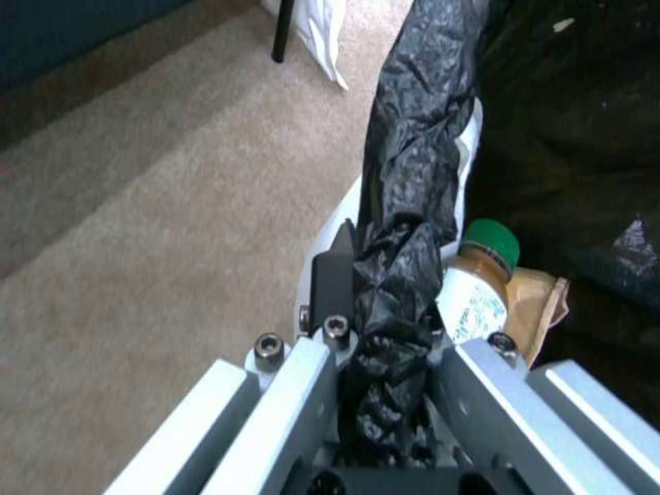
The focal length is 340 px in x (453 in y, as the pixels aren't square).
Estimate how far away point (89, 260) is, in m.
0.42
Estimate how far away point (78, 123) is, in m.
0.48
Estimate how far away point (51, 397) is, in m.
0.35
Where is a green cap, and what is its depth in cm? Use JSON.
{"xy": [487, 234], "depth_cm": 23.8}
